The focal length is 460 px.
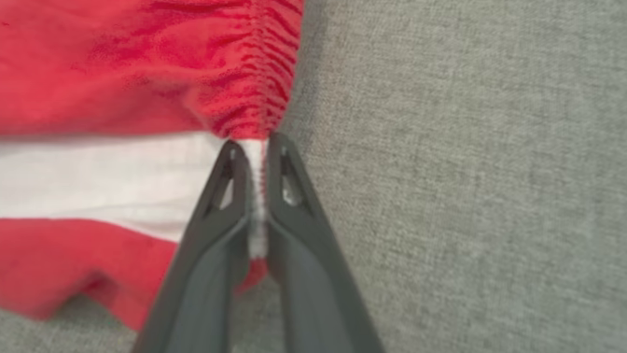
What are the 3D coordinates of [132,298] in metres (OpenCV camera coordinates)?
(-0.047, 0.032, 0.118)

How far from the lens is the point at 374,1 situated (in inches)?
6.08

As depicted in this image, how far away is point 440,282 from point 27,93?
0.12 metres

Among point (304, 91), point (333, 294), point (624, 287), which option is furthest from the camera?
point (304, 91)

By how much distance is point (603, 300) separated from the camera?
0.368ft

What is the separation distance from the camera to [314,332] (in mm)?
65

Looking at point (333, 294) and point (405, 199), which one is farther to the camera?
point (405, 199)

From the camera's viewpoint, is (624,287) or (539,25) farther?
(539,25)

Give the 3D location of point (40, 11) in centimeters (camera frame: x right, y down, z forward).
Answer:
(-8.0, -4.8, 12.1)

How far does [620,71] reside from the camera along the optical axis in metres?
0.14

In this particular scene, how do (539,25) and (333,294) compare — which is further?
(539,25)

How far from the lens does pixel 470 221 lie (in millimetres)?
121

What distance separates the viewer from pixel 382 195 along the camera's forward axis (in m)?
0.13

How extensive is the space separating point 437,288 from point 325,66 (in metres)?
0.07

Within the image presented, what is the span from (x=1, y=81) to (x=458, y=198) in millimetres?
134

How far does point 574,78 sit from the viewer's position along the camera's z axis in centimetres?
13.5

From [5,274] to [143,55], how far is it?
0.07 meters

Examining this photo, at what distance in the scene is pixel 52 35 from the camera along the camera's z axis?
12.3 centimetres

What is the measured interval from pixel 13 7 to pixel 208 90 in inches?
2.76

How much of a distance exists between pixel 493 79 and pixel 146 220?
4.13 inches

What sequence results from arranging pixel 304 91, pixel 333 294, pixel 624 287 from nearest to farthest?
1. pixel 333 294
2. pixel 624 287
3. pixel 304 91

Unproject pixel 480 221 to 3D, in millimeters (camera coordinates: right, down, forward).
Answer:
(40, 10, 121)

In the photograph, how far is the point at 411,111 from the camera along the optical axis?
0.14 metres
